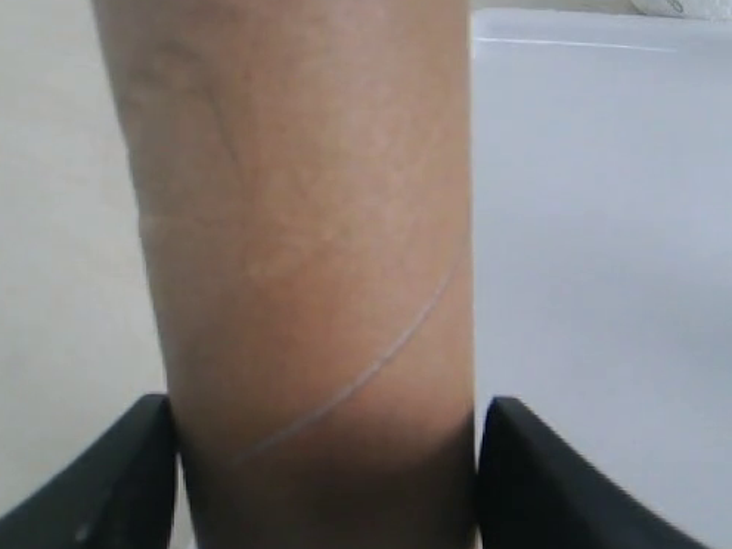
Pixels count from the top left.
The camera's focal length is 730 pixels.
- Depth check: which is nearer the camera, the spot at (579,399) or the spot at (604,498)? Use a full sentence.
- Weighing the spot at (579,399) against the spot at (604,498) for camera distance, the nearer is the spot at (604,498).
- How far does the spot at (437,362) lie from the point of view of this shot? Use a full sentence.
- The spot at (437,362) is at a depth of 99 millimeters.
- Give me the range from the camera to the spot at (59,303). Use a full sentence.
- The photo places the spot at (59,303) at a depth of 340 millimeters.
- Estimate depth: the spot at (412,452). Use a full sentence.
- The range from the camera to the spot at (412,452) is 100 millimeters.
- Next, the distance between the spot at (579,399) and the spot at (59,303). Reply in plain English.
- Straight-line distance, the spot at (579,399) to the spot at (59,303): 239 millimeters.
